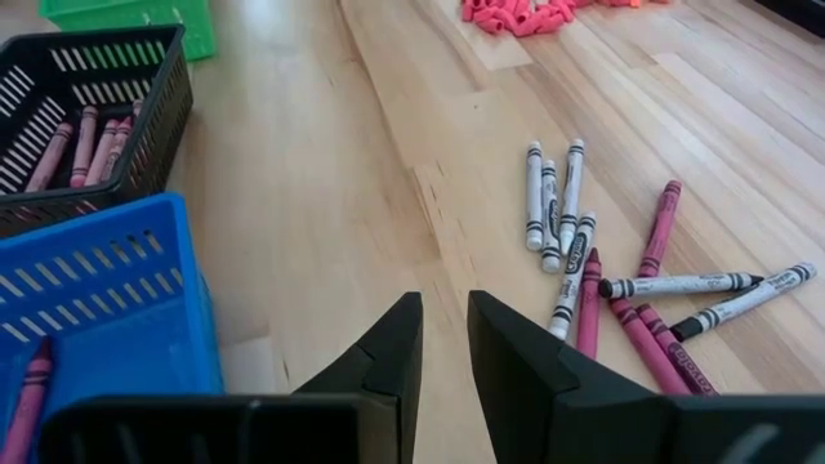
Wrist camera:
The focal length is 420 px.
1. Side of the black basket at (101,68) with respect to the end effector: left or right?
left
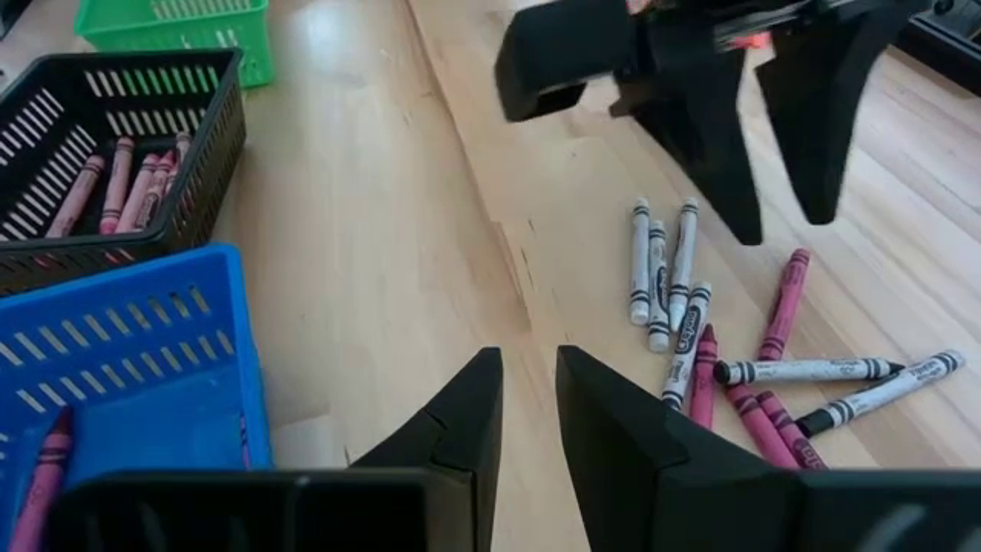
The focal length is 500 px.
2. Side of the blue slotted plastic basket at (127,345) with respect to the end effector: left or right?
left
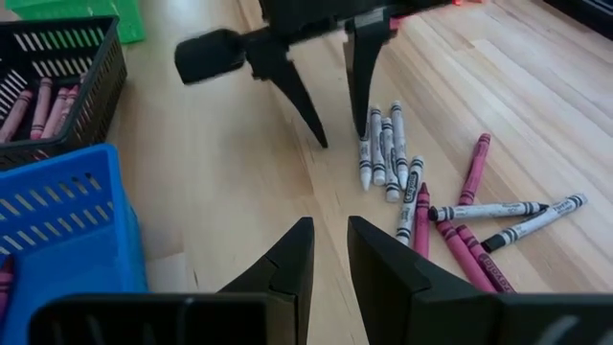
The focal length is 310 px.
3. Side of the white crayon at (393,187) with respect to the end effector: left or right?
right
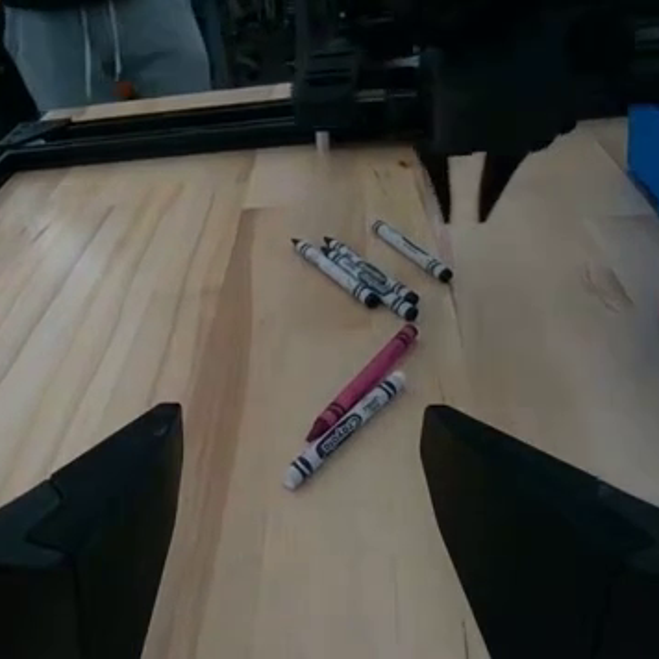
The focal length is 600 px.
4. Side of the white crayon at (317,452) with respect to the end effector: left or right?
right
